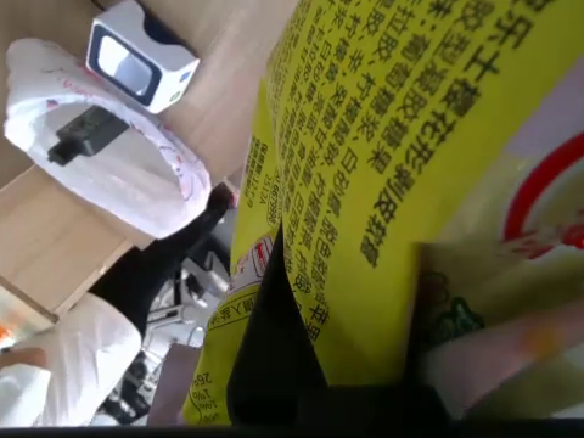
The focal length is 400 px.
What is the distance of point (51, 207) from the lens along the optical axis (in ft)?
3.280

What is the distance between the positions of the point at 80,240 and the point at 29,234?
109 mm

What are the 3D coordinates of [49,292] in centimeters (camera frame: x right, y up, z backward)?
(-57.6, -17.5, -96.0)

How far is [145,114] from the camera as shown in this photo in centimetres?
62.8

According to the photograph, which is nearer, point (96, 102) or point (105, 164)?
point (96, 102)

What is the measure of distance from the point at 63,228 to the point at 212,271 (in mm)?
1469

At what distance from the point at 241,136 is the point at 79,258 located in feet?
2.209

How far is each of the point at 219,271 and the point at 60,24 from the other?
1953mm

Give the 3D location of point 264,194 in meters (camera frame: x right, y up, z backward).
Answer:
(-0.008, 0.007, -0.116)

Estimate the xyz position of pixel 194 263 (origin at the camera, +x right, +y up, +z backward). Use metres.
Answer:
(-0.583, -0.264, -2.401)

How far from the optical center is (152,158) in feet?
2.390

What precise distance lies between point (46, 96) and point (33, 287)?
55.9 centimetres

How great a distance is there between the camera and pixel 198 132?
61.3cm

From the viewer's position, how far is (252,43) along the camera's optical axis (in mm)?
455

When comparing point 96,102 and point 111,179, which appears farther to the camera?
point 111,179

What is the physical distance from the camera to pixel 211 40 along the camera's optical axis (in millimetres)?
482

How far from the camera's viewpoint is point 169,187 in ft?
2.466

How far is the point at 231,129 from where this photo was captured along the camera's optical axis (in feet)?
1.885

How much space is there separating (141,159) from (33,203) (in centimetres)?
42.0

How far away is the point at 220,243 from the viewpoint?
248.5 centimetres
